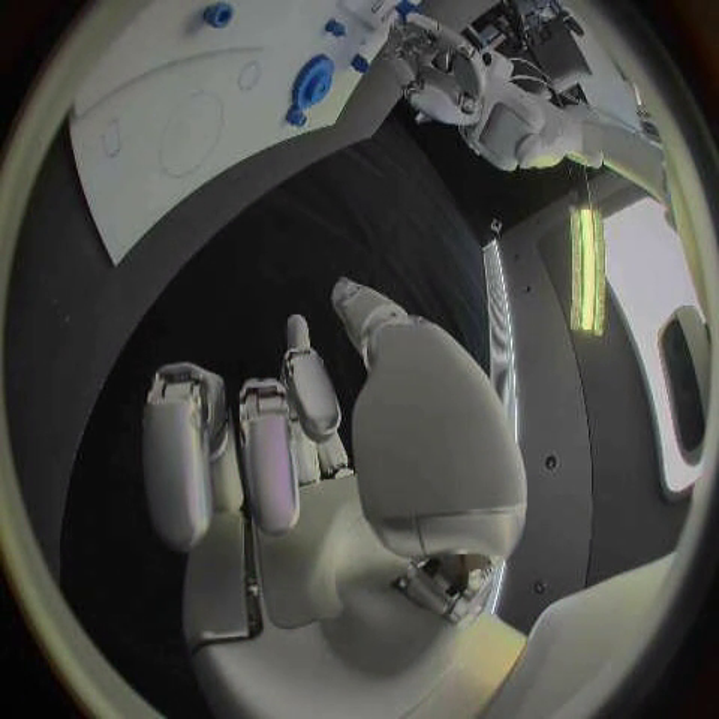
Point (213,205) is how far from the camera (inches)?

7.5 in

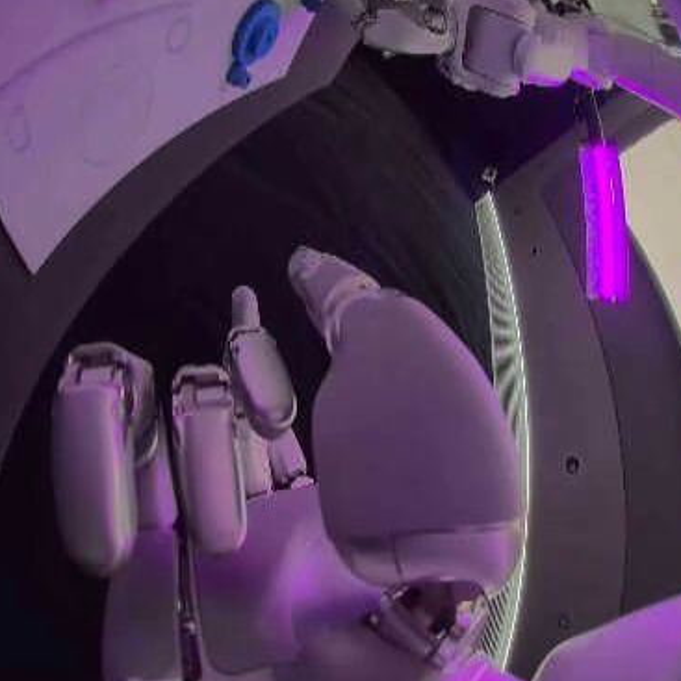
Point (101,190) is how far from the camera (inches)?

4.8 in

